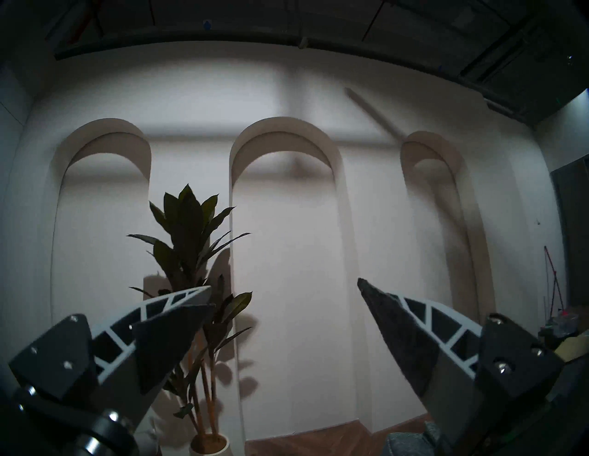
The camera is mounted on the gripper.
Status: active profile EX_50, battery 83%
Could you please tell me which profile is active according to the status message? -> EX_50
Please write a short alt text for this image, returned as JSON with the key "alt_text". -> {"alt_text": "A dim room seen between two gripper fingers, with a tall leafy plant in front of a pale wall with arched niches."}
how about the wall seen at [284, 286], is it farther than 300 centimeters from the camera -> No
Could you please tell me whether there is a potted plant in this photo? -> Yes, there is a leafy potted plant in view.
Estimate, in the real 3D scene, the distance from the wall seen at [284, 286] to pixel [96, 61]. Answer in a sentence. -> The vector from the wall seen at [284, 286] to pixel [96, 61] has a length of 242 centimeters.
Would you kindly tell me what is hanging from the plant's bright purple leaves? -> The leaves are green, not purple.
